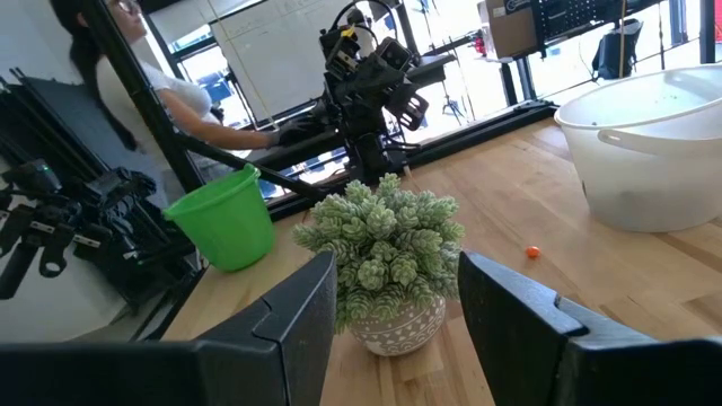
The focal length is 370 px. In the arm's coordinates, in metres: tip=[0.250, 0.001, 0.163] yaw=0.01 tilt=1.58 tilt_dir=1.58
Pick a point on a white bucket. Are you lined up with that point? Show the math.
White bucket: pixel (643, 124)
Going straight down, the gripper lands: below the image
Error right in the image ≈ 0.201 m
Error up in the image ≈ 0.197 m
Image right, in the arm's axes = (cos(yaw), sin(yaw)) = (cos(0.01), sin(0.01)) = (1.000, 0.010)
Image up, in the arm's axes = (-sin(yaw), cos(yaw)) = (-0.010, 1.000)
Move = error right × image right + error up × image up = 0.201 × (1.000, 0.010) + 0.197 × (-0.010, 1.000) = (0.199, 0.199) m
New position = tip + move = (0.250, 0.001) + (0.199, 0.199) = (0.449, 0.200) m
Distance to move = √(0.199² + 0.199²) = 0.281 m
Lined up (within 0.02 m)? 0.281 ≥ 0.02, so no
